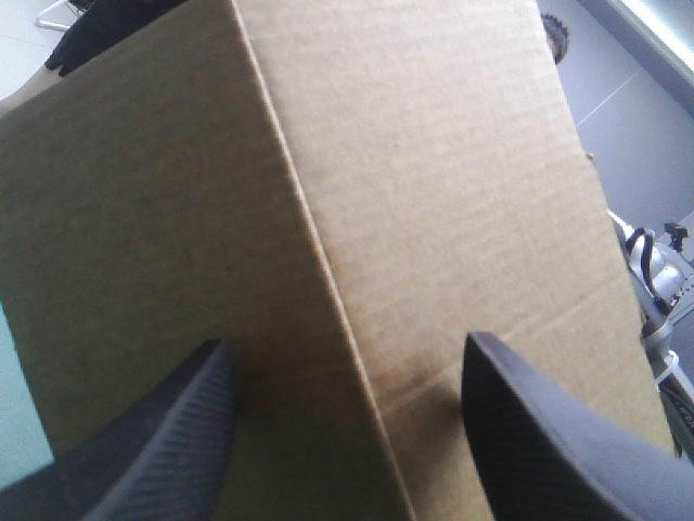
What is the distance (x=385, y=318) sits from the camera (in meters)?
0.117

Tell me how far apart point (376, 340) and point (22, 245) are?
9.3cm

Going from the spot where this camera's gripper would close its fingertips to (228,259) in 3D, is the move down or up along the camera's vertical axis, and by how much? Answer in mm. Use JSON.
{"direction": "up", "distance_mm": 26}

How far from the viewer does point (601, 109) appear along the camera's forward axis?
2.575 m

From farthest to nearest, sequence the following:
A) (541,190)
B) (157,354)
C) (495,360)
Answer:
(541,190) → (157,354) → (495,360)

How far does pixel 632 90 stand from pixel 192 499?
2897mm

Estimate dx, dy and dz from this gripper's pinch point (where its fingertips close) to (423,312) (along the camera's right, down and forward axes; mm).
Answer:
(17, -13, 4)

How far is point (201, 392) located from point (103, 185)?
0.191 feet

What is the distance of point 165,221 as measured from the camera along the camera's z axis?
12.1 centimetres

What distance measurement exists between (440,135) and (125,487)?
105mm

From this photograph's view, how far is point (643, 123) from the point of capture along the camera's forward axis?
2.508 meters

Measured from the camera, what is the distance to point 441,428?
0.396ft

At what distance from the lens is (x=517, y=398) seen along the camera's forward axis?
8.7cm

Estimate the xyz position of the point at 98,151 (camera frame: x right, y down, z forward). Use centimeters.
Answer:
(-5.7, -1.9, 12.5)

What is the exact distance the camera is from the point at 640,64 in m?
2.524

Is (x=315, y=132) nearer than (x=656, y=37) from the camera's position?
Yes

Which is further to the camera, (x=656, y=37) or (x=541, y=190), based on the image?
(x=656, y=37)

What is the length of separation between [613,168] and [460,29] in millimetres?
2701

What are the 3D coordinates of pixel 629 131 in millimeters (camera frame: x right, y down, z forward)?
(1337, -477, 2527)

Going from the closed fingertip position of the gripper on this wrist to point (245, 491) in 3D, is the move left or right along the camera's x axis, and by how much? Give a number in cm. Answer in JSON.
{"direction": "left", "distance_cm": 2.4}

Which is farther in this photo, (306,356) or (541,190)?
(541,190)

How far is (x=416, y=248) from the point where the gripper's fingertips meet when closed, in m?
0.033

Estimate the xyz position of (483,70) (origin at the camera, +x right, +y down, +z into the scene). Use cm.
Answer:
(4.0, -4.7, 15.3)

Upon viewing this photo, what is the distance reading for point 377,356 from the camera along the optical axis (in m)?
0.113

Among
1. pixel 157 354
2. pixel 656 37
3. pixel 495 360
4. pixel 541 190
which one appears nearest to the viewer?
pixel 495 360

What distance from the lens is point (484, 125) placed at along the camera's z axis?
14.9cm

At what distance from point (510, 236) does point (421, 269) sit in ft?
0.119
